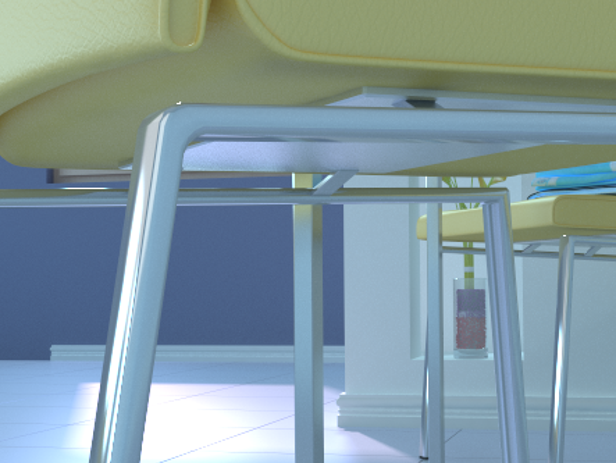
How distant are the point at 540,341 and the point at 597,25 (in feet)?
6.24

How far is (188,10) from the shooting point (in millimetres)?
386

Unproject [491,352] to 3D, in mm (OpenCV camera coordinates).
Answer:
(393, 259, 2630)

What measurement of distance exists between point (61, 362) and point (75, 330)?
6.3 inches

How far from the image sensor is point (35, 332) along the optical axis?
4.98 meters

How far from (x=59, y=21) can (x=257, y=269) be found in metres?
4.32

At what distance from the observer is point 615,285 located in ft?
7.45

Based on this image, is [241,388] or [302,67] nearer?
[302,67]

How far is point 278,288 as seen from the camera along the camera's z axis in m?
4.72

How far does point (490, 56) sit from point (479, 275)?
2.29 m

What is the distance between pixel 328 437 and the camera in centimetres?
220

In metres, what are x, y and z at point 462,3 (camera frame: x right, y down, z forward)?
(0.05, -0.08, 0.43)

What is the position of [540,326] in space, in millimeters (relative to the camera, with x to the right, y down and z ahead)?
(435, 177, 2301)

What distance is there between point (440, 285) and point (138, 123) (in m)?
1.06

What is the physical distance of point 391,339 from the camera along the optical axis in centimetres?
237

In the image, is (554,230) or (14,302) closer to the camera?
(554,230)

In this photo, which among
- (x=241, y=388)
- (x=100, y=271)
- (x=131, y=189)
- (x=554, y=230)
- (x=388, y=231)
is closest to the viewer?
(x=131, y=189)

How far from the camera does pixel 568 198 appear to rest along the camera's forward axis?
1566 millimetres

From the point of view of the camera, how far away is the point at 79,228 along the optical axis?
4.95m

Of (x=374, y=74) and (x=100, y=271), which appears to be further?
(x=100, y=271)

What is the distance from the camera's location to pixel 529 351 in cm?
230

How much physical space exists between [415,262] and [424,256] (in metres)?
0.29

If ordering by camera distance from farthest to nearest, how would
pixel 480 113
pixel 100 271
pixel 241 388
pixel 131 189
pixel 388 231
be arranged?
pixel 100 271 → pixel 241 388 → pixel 388 231 → pixel 480 113 → pixel 131 189
